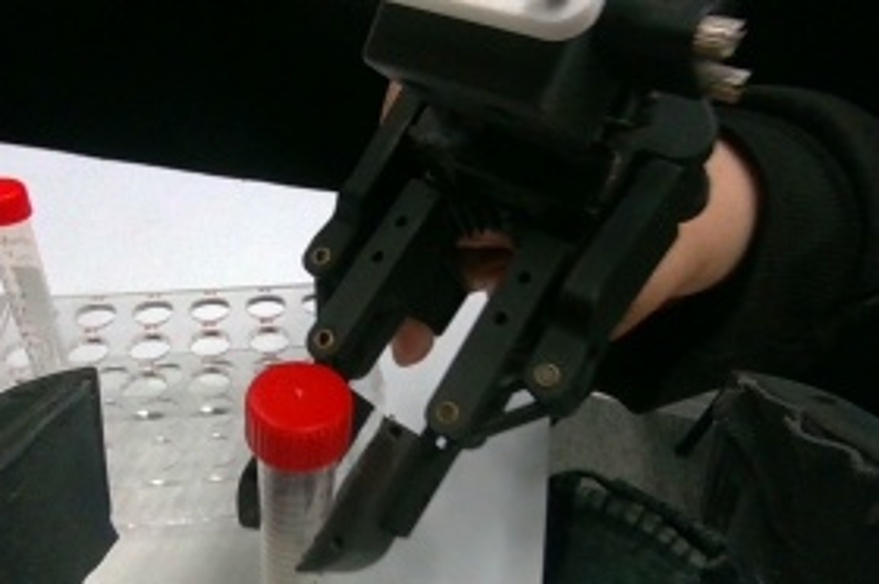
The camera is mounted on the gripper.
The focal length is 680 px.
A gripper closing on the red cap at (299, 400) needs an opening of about 1.9 centimeters.
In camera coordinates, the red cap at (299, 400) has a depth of 13.3 centimeters.
